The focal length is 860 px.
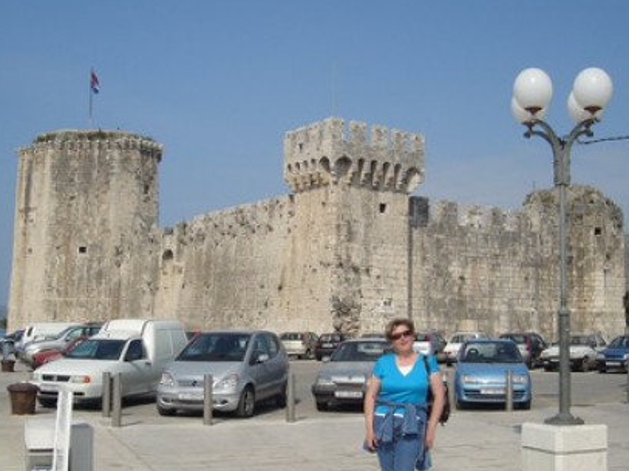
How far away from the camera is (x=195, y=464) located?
9236 millimetres

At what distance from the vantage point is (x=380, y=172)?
31779 millimetres

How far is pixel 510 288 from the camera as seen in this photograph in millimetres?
37794

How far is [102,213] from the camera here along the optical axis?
148ft

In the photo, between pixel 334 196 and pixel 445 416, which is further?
pixel 334 196

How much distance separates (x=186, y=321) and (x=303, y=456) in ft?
104

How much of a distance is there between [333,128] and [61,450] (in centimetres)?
2595

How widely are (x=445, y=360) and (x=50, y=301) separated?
2463 cm

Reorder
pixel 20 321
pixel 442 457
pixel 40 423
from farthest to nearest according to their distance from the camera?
pixel 20 321, pixel 442 457, pixel 40 423

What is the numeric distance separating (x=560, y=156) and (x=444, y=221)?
26.0m

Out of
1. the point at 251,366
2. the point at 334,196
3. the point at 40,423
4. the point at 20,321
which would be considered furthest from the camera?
the point at 20,321

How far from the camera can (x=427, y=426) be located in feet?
19.4

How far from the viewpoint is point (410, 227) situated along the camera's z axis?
112 ft

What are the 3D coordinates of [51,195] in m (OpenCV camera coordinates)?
(-13.69, -2.09, 45.26)

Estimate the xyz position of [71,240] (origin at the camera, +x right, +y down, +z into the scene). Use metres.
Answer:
(-12.58, 0.25, 44.95)

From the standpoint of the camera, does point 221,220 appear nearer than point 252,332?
No

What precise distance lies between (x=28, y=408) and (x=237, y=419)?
3342 millimetres

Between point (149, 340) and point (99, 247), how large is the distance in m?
29.2

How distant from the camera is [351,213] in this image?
102 ft

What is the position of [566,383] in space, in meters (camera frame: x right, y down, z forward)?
(2.46, 1.45, 8.37)

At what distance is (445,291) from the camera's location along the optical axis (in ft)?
115

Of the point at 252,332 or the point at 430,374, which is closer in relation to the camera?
the point at 430,374

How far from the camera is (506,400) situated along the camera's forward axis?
14.9 metres
